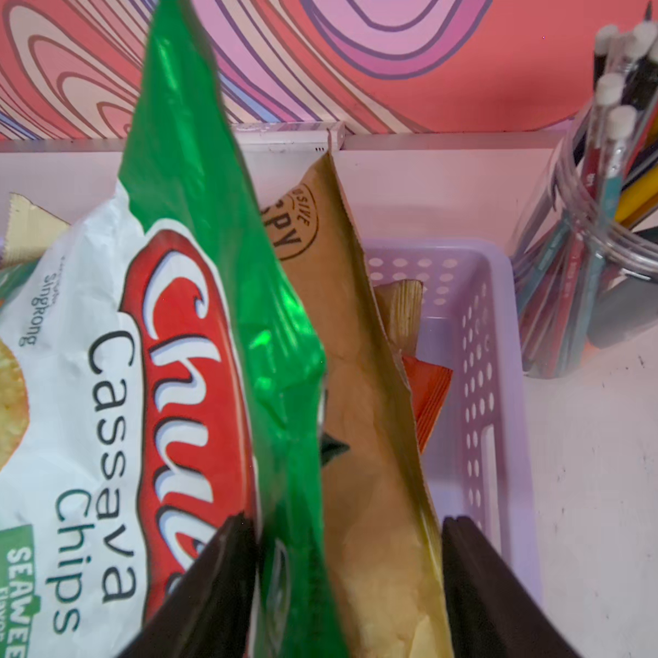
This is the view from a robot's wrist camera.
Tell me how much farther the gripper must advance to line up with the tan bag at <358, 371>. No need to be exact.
6 cm

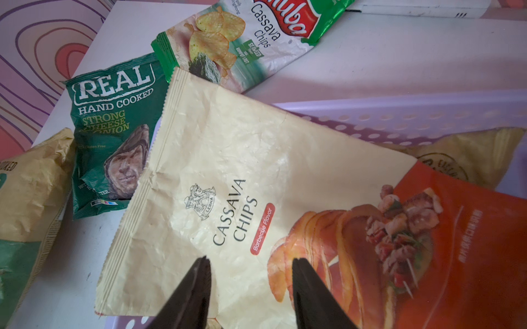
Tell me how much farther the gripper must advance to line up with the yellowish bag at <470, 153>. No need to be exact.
6 cm

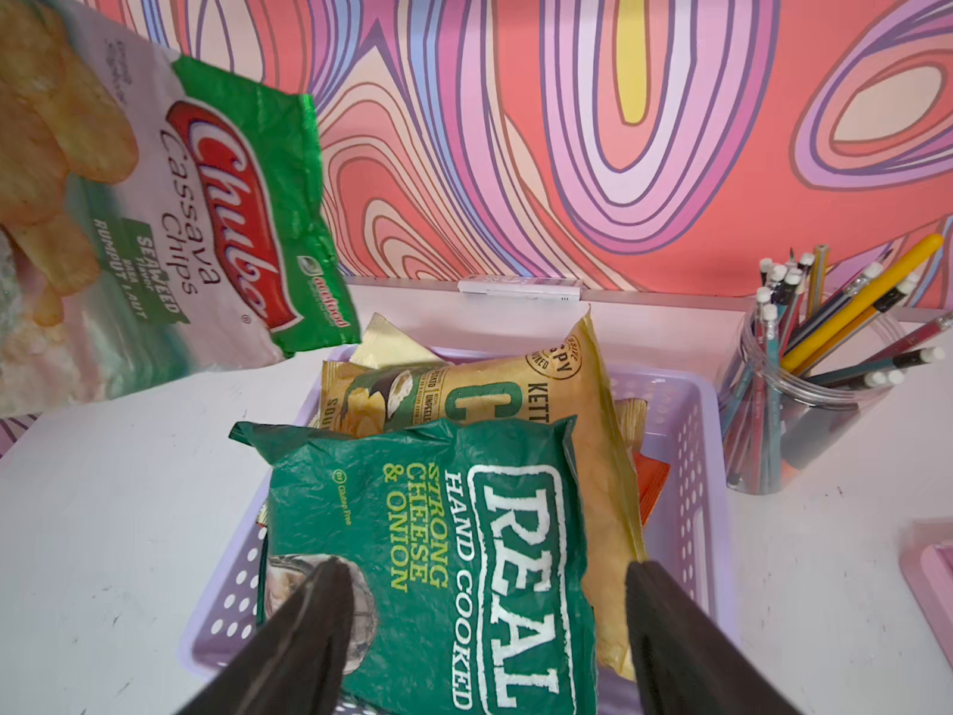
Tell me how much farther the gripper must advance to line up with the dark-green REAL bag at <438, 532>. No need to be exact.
10 cm

